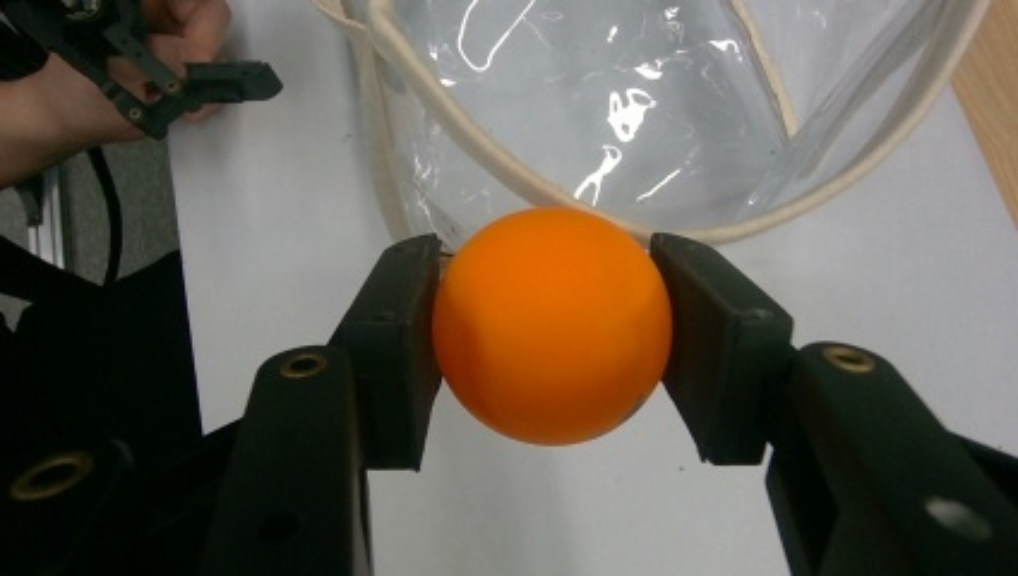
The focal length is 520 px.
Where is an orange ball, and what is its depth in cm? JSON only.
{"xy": [553, 308], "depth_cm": 8.7}
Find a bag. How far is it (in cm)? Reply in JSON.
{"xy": [687, 116], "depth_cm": 31.3}
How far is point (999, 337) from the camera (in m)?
0.276
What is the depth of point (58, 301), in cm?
49.2
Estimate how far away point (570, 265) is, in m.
0.090
